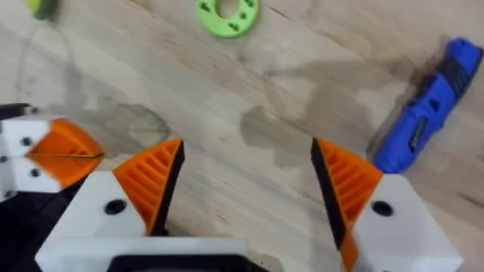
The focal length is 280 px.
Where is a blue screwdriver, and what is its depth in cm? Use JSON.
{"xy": [427, 113], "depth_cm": 36.3}
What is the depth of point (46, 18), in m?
0.457
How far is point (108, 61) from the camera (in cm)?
45.7
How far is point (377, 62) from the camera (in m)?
0.398
